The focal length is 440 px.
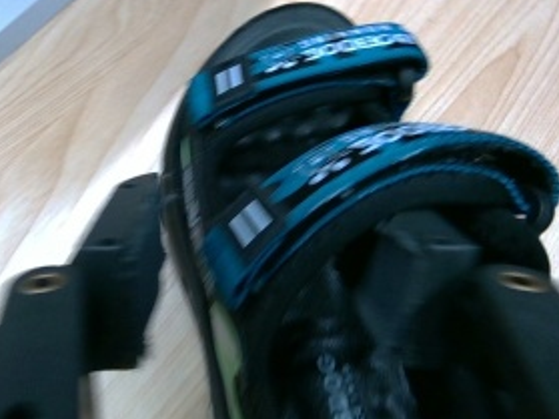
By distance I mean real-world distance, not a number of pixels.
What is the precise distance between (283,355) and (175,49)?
158mm

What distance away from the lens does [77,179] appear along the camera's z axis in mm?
166

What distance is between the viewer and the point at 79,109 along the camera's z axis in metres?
0.18

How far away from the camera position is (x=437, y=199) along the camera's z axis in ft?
0.30

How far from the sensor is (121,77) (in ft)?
0.62

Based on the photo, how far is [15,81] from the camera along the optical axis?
18.3 cm

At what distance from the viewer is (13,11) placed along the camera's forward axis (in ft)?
0.61

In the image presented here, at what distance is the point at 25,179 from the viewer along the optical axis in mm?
164

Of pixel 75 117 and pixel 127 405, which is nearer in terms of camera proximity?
pixel 127 405

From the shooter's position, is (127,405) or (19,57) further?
(19,57)

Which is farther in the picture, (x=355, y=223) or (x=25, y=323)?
(x=355, y=223)

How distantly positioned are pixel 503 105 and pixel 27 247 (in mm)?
203

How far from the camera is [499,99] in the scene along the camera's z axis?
198 millimetres

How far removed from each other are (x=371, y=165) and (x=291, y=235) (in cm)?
2.1

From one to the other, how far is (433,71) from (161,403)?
0.18 m

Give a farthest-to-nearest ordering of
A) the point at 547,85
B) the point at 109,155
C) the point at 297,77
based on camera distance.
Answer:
1. the point at 547,85
2. the point at 109,155
3. the point at 297,77

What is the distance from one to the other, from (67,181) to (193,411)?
10.0 cm

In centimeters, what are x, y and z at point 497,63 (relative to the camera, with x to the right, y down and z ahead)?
(9.6, -6.5, 20.7)

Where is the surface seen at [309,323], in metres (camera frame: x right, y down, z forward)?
(0.006, 0.023, 0.089)

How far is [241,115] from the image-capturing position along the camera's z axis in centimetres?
11.2

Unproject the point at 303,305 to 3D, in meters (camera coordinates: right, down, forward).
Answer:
(0.005, 0.020, 0.090)

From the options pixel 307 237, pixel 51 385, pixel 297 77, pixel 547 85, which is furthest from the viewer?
pixel 547 85

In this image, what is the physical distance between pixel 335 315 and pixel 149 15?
7.03 inches
